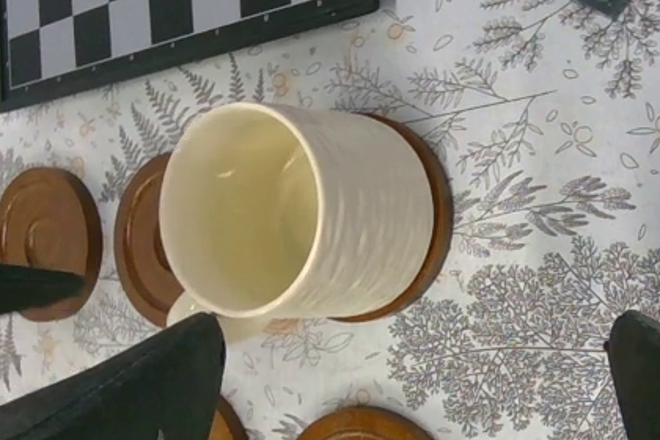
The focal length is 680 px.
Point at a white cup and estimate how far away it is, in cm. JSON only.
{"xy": [294, 198], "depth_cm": 35.9}
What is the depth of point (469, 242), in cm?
33.6
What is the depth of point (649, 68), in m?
0.297
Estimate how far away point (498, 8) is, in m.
0.330
